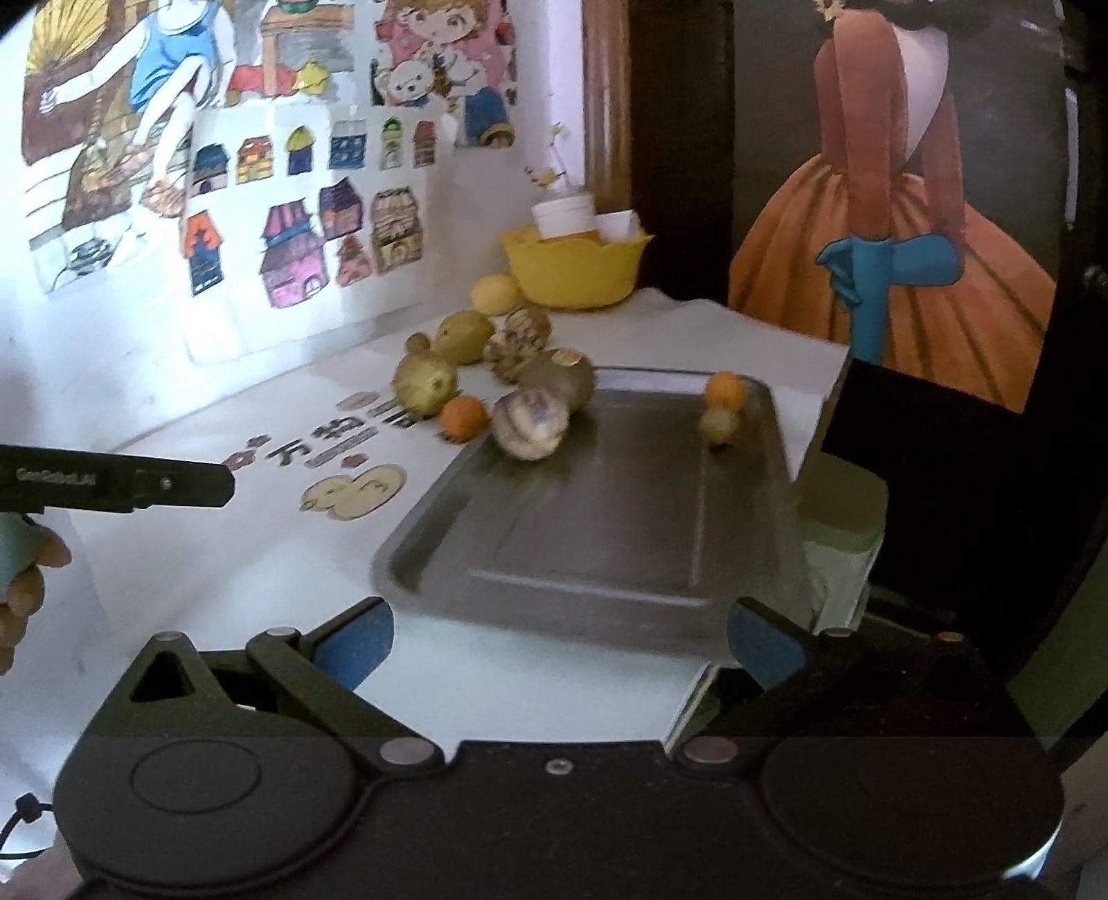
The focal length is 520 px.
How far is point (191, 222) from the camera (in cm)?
34.4
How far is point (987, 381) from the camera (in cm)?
63.9
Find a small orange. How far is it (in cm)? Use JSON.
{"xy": [463, 417], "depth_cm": 35.9}
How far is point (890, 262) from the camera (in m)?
0.66
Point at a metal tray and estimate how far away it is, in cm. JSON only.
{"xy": [629, 538], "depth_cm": 27.0}
